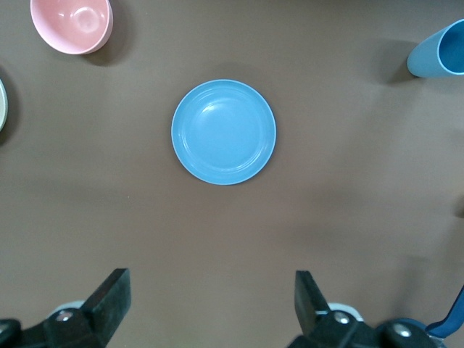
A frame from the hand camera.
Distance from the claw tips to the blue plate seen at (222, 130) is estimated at four hundred thirteen millimetres.
